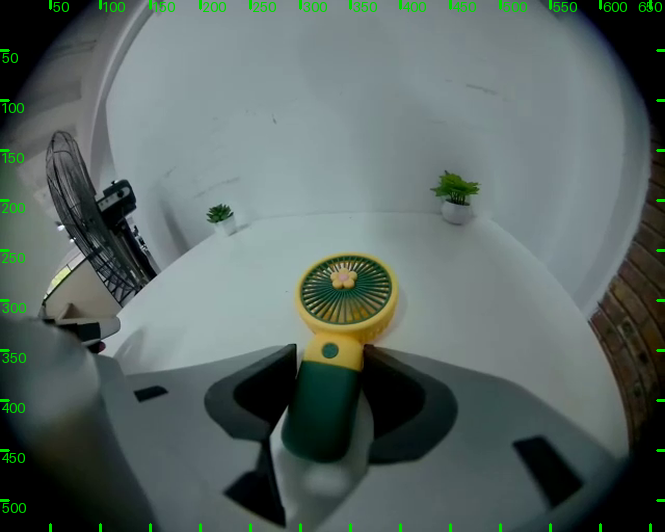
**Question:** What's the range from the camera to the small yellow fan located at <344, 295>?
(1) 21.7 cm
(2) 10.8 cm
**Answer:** 2

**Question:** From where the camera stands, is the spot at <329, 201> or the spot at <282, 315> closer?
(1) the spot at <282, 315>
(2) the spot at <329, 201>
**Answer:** 1

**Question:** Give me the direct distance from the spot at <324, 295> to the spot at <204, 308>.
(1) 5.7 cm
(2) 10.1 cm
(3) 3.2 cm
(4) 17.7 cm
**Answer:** 4

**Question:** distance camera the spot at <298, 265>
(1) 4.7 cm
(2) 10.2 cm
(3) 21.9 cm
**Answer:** 3

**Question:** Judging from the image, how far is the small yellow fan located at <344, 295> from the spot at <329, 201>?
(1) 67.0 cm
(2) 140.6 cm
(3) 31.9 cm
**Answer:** 3

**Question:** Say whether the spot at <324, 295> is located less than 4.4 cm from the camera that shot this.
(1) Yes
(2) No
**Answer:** 2

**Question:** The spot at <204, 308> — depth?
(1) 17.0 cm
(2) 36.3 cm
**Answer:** 1

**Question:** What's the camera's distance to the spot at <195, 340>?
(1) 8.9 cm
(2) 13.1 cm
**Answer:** 2

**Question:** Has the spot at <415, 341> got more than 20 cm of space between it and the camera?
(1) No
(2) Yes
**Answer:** 1

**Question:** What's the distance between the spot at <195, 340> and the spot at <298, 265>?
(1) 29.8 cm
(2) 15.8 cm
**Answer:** 2

